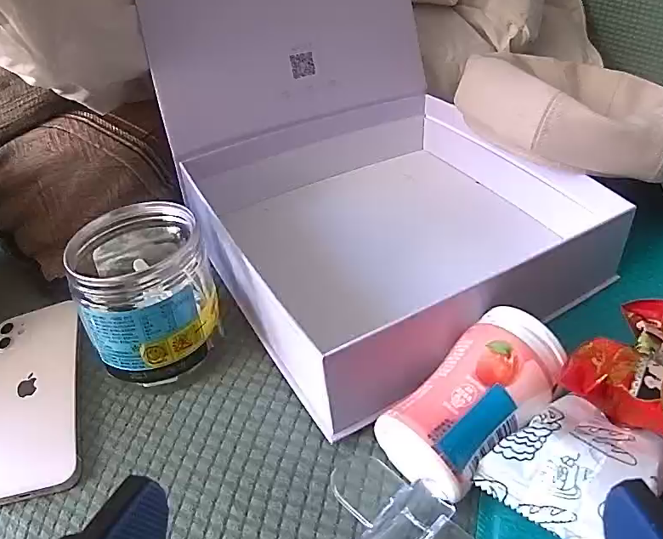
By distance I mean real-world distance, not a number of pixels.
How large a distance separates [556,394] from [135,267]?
0.23 meters

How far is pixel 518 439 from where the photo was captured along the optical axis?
0.19m

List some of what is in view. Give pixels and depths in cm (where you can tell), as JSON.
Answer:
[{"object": "glass jar", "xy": [141, 286]}, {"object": "white gift box", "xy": [405, 261], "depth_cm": 33.6}, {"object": "white phone", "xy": [31, 405], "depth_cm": 25.8}, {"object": "green quilted cover", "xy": [235, 439], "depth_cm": 24.5}, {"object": "pink bottle", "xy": [473, 388], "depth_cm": 20.4}]

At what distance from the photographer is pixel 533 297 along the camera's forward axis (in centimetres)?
26.6

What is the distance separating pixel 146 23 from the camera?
12.61 inches

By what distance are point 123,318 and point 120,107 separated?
23.2 centimetres

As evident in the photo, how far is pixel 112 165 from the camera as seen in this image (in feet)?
1.19

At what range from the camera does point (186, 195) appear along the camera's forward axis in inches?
14.39

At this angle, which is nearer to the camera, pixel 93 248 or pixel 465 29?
pixel 93 248

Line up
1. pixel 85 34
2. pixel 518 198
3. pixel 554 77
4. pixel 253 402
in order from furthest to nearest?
1. pixel 554 77
2. pixel 518 198
3. pixel 85 34
4. pixel 253 402

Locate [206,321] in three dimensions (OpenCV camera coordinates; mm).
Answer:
(-67, 27, 271)

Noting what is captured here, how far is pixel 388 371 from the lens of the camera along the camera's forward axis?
0.755ft

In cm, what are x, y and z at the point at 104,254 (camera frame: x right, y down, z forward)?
(-13.0, -1.1, 28.1)

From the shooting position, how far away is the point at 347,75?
39.4 centimetres

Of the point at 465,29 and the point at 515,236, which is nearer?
the point at 515,236

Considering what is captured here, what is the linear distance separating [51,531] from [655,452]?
10.86 inches

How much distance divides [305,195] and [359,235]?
70 millimetres

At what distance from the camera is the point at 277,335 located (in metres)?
0.26
